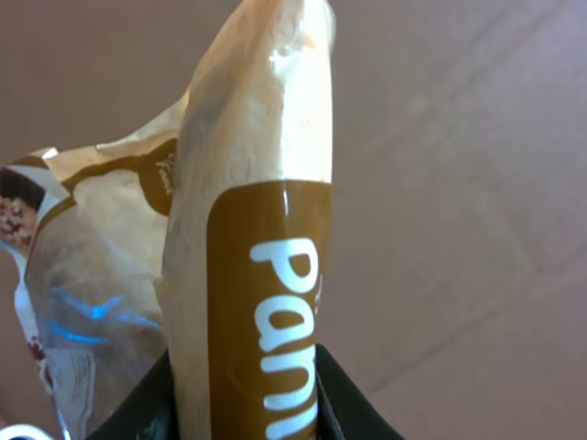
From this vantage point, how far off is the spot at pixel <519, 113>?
27.1 cm.

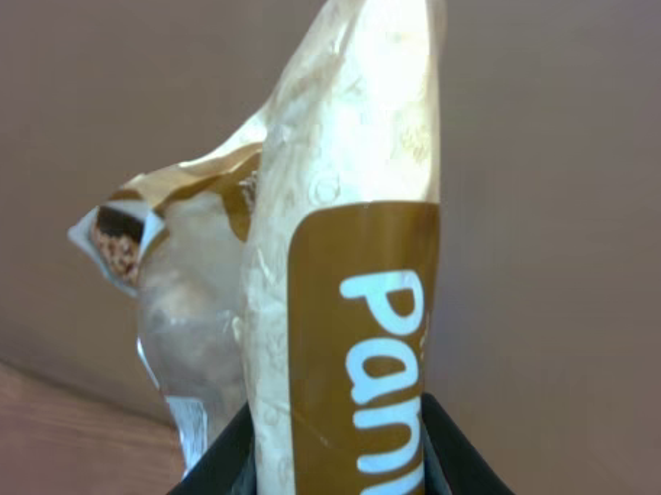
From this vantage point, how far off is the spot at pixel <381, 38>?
6.8 cm.

